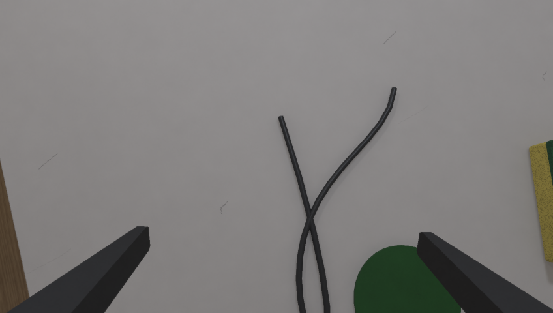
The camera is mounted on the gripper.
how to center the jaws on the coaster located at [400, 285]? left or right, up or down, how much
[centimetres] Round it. 11 centimeters to the right, then 12 centimeters down
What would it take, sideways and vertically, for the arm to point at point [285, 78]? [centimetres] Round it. 1 centimeter to the right, then 6 centimeters up
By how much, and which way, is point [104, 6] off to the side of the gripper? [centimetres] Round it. 19 centimeters to the left
